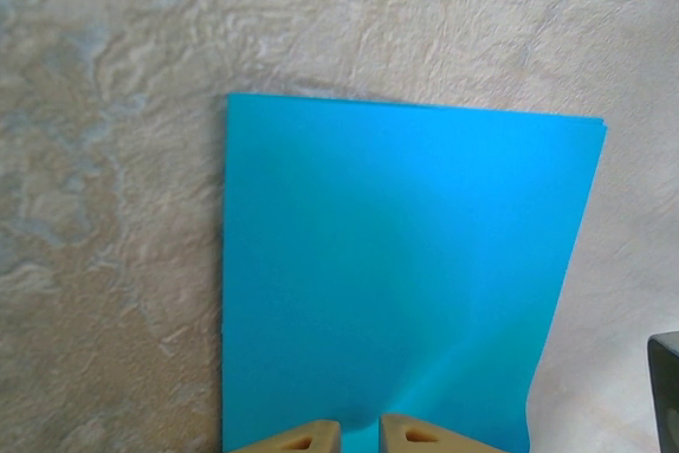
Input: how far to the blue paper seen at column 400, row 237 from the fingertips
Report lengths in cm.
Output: 4.2 cm
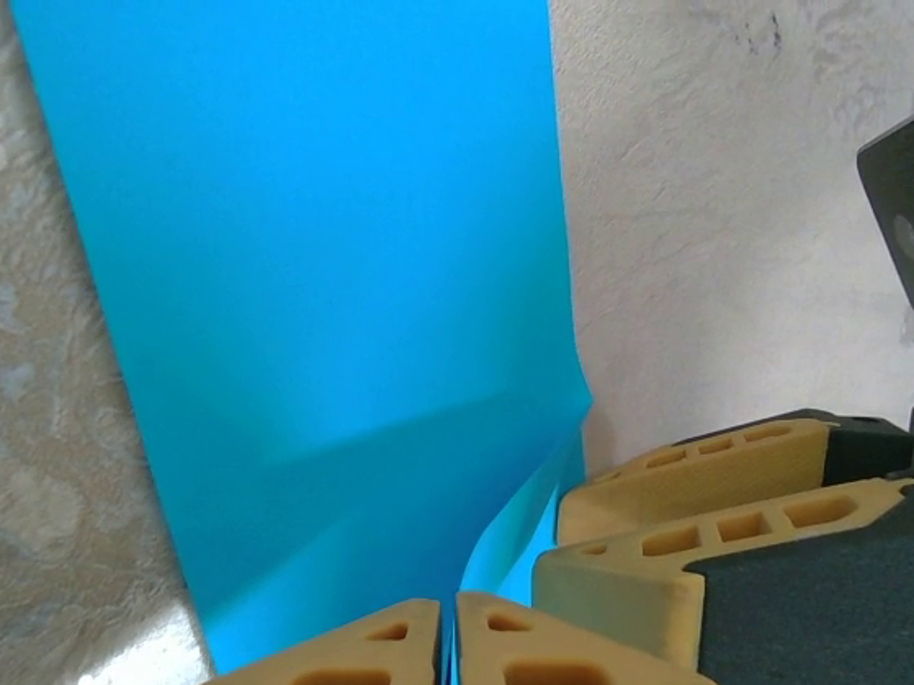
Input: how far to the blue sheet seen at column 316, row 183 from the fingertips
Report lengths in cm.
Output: 7.1 cm
